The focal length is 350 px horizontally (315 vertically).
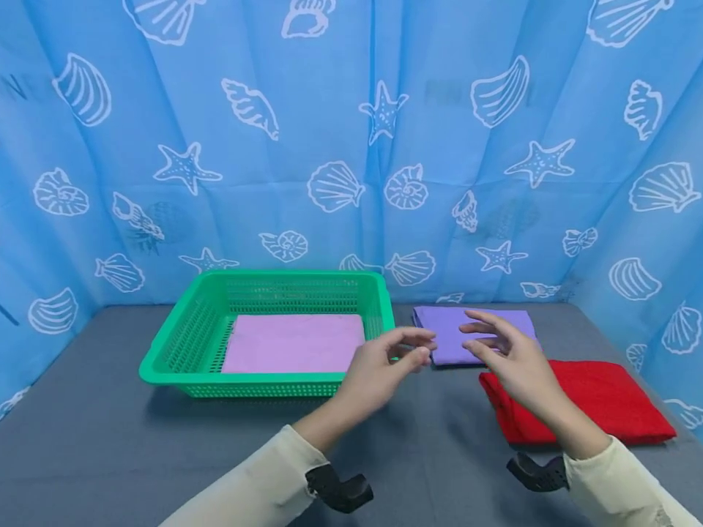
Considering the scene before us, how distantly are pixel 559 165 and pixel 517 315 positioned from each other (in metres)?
0.317

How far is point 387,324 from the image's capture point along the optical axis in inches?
21.94

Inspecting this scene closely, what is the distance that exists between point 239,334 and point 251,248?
17.5 cm

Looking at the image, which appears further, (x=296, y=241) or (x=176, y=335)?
(x=296, y=241)

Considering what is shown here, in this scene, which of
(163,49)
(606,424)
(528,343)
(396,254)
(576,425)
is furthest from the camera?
(396,254)

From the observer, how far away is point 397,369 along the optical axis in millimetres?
368

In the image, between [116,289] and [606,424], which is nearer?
[606,424]

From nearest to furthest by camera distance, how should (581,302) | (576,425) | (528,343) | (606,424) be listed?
(576,425)
(528,343)
(606,424)
(581,302)

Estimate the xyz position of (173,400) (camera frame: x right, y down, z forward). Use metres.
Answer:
(-0.279, 0.239, 0.555)

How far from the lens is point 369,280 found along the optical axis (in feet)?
2.196

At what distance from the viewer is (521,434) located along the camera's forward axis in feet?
1.505

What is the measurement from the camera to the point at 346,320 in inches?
26.09

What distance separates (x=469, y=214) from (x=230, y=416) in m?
0.527

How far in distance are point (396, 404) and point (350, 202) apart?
0.372 m

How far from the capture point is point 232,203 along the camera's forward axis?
0.592 metres

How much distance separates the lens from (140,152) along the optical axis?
1.770 feet

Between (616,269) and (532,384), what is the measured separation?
1.570 feet

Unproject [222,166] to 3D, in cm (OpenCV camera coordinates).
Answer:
(-20.0, -16.8, 54.5)

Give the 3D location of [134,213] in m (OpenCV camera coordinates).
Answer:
(-0.371, -0.095, 0.606)

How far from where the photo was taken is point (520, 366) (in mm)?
369

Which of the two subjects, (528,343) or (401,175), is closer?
(528,343)

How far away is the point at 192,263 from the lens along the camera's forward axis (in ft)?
2.210

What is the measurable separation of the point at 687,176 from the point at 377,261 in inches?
20.73
